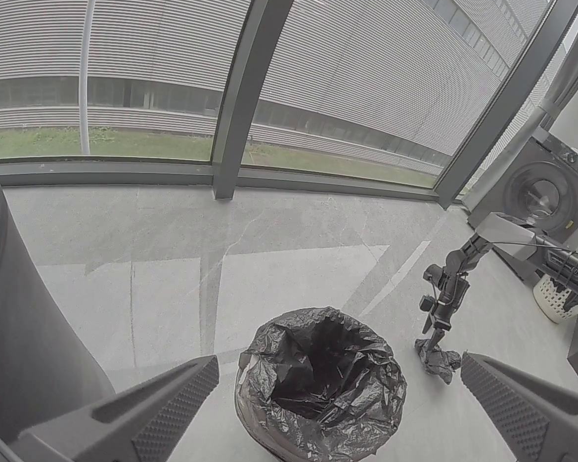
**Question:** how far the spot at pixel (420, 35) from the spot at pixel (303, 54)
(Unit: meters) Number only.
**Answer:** 0.509

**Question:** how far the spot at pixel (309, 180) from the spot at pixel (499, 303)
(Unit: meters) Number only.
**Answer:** 1.087

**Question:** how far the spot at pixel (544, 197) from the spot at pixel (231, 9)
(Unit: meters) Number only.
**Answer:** 1.805

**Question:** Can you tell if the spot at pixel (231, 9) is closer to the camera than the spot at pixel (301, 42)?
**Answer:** yes

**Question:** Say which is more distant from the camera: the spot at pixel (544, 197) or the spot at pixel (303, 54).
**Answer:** spot at pixel (544, 197)

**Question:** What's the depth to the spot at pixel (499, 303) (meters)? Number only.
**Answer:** 0.939

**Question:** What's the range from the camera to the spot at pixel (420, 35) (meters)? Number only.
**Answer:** 0.786

